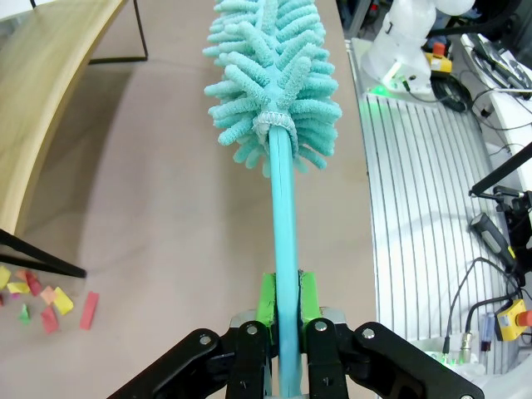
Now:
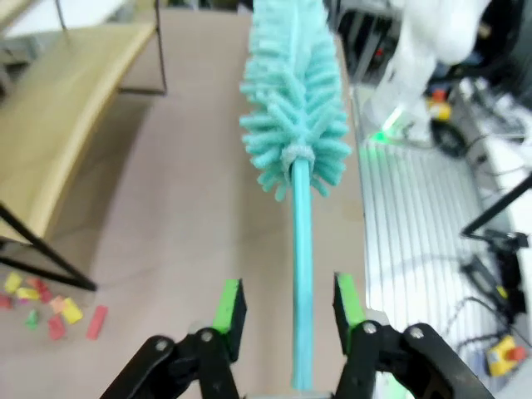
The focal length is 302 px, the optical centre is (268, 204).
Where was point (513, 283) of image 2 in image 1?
[522, 242]
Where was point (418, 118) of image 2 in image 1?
[419, 71]
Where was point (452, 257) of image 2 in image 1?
[461, 215]
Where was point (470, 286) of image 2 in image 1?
[480, 246]
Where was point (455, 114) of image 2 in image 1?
[455, 68]
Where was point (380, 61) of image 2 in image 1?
[375, 15]
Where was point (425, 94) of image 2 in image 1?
[425, 46]
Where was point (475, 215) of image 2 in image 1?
[483, 172]
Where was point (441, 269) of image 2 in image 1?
[450, 228]
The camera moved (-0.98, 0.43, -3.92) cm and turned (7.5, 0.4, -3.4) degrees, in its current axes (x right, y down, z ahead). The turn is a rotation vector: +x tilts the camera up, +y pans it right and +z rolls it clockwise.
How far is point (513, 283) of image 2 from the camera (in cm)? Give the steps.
In image 1: (522, 242)
Lens distortion: too large to triangulate
Estimated depth ≈ 57.5 cm
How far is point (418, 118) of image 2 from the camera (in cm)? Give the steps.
In image 1: (419, 71)
Lens distortion: too large to triangulate
Estimated depth ≈ 77.6 cm
